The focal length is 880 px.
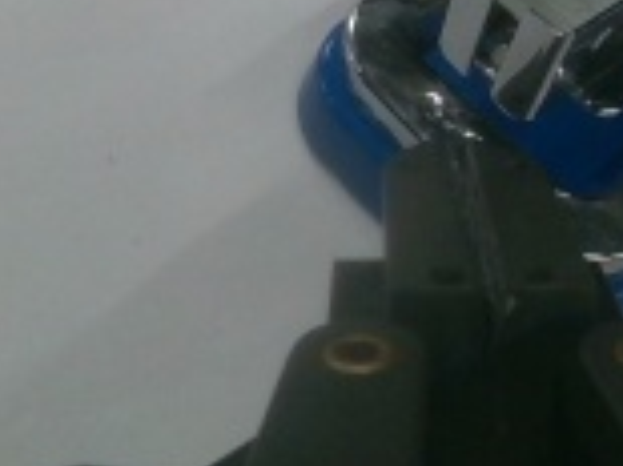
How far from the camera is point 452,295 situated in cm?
7.3

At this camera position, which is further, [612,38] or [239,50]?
[239,50]

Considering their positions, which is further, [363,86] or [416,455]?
[363,86]

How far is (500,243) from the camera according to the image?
0.077 m

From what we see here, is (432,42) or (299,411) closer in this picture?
(299,411)

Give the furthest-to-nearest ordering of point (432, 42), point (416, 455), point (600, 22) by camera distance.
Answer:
point (432, 42) > point (600, 22) > point (416, 455)

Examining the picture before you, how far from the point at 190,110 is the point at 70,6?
27mm

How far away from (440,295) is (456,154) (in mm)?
23

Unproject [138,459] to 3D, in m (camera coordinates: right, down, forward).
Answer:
(-0.019, 0.026, 0.103)

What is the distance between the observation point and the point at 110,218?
0.117 metres

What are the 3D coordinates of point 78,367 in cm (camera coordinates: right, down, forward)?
(-2.8, 1.6, 10.8)

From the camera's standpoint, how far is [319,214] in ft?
0.393

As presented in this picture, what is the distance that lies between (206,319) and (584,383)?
57mm

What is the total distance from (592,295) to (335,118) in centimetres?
5.4

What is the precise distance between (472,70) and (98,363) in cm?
5.6

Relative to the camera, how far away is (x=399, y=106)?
11.0 cm

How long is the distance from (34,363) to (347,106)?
0.166 feet

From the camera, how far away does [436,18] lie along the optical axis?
114 millimetres

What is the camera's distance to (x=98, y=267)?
0.374ft

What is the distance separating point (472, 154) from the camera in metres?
0.090

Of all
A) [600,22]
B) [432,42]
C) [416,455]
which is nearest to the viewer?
[416,455]

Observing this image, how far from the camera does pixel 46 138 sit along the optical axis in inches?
4.81

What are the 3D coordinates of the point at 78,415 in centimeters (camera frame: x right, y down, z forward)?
(-2.7, 2.1, 10.5)
